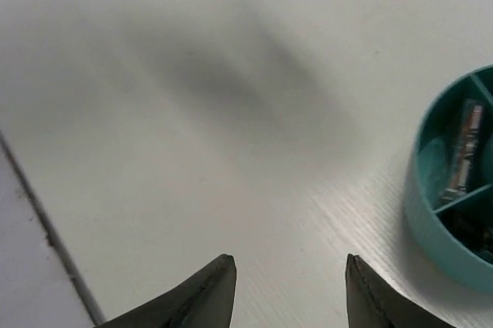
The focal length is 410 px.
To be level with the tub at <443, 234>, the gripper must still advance 7 centimetres.
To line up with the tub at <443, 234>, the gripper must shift right.
